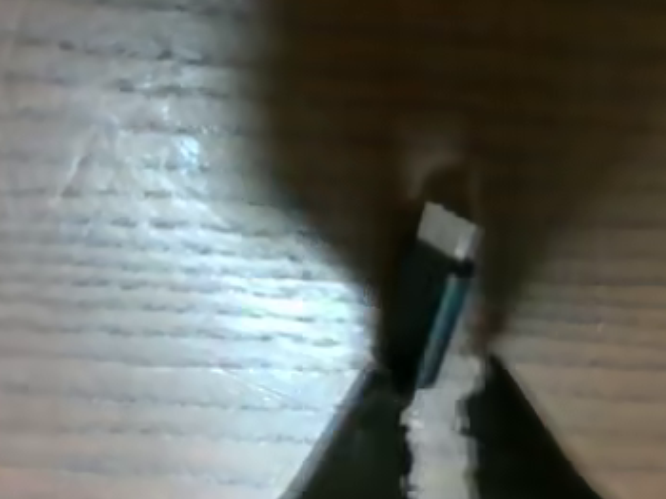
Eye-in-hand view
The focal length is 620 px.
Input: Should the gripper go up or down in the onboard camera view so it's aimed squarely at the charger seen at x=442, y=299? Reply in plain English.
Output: In the camera picture, the jaws need to travel toward the charger seen at x=442, y=299 by going up.
